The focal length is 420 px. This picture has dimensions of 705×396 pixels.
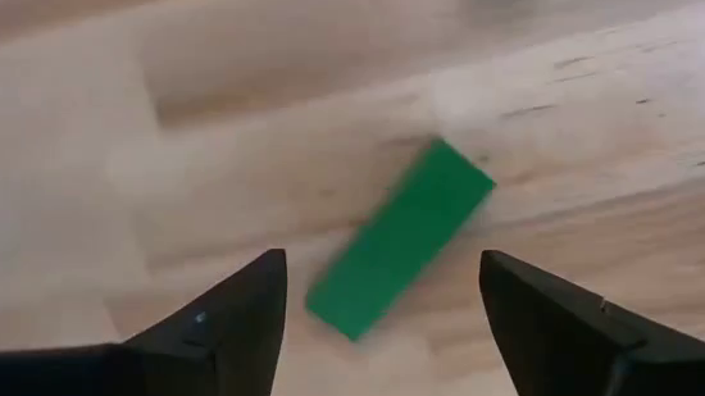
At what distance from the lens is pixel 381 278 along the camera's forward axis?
15.3cm

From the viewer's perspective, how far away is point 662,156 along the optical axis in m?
0.14

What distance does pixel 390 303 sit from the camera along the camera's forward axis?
15.6cm

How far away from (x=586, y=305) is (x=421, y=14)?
0.10 meters

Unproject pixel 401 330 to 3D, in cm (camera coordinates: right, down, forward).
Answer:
(1.9, 5.1, 16.2)

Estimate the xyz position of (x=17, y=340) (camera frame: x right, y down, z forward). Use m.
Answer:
(-0.133, 0.056, 0.164)

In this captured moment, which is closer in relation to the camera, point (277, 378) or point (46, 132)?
point (46, 132)

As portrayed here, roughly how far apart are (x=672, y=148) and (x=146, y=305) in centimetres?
20.1

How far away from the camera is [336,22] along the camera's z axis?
13.5 cm

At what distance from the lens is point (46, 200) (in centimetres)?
15.0

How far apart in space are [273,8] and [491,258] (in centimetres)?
10.2

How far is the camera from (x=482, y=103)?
5.54 inches

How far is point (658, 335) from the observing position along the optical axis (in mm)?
65

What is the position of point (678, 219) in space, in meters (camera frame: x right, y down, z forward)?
(0.120, 0.008, 0.150)

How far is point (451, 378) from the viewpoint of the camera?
0.547 feet

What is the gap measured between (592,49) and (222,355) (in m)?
0.14

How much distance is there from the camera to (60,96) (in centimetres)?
14.1

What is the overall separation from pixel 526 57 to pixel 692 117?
0.06m

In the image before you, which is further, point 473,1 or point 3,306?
point 3,306

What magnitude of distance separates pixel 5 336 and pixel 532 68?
222 mm

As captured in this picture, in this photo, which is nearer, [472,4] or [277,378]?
[472,4]
